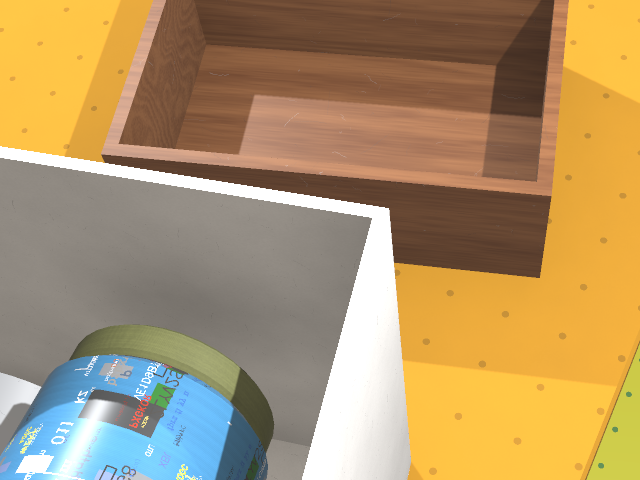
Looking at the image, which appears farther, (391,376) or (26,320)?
(26,320)

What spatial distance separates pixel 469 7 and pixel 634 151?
11.8cm

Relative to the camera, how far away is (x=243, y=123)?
2.057ft

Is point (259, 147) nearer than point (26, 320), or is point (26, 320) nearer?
point (26, 320)

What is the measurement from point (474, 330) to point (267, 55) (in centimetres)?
21.5

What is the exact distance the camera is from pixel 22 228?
1.300 ft

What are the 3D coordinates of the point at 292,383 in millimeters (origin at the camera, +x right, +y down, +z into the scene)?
(-11, 60, 459)

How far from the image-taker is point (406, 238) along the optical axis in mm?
550

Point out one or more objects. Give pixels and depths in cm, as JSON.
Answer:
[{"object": "bin", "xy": [363, 112], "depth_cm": 62.2}]

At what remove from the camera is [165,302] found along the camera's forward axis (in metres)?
0.421

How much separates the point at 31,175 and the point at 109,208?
0.089 feet

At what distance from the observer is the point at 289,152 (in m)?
0.613

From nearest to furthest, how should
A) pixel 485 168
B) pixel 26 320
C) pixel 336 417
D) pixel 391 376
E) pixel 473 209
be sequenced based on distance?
pixel 336 417, pixel 391 376, pixel 26 320, pixel 473 209, pixel 485 168

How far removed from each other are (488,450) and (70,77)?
33.5 cm

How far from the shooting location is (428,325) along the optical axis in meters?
0.553

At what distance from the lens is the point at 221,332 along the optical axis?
1.417 feet

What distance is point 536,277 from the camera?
1.838ft

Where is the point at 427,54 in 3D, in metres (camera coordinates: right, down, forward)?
(0.062, -0.107, 0.633)
